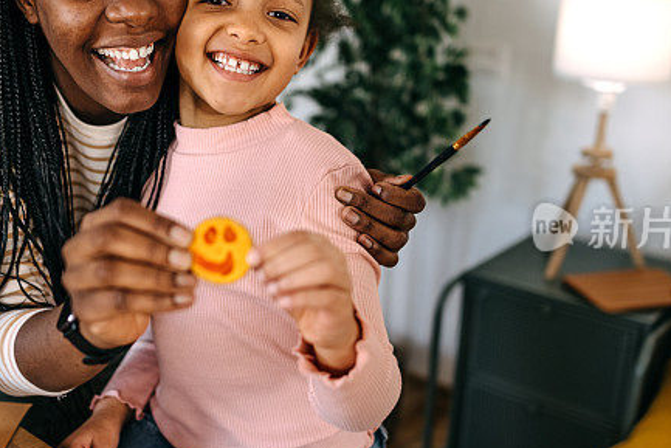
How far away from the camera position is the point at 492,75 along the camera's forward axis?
2.38 m

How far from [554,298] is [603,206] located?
53 centimetres

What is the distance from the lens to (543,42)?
2271 mm

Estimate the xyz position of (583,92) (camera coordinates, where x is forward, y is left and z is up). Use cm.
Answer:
(224, -66, 36)

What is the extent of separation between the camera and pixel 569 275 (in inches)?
77.0

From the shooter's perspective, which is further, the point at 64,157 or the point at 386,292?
the point at 386,292

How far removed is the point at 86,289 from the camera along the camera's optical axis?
2.29ft

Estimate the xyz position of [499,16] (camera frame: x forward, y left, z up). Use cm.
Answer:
(233, -46, 59)

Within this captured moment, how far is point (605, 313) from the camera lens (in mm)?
1803

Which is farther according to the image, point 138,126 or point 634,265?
point 634,265

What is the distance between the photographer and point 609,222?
2.27m

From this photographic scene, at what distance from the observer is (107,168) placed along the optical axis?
105 centimetres

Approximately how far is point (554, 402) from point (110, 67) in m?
1.41

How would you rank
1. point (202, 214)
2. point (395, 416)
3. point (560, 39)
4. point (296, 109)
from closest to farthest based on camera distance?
point (202, 214), point (560, 39), point (395, 416), point (296, 109)

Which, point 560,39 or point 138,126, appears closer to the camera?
point 138,126

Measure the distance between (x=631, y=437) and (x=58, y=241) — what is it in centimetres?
124

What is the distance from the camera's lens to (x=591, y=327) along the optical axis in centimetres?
184

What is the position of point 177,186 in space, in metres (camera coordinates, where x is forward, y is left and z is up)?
(0.99, 0.20, 0.05)

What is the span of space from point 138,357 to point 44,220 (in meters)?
0.26

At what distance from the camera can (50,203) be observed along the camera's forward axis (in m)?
1.00

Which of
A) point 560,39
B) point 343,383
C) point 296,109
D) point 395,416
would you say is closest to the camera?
point 343,383

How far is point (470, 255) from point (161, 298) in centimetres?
196

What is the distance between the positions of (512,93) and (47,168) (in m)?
1.65
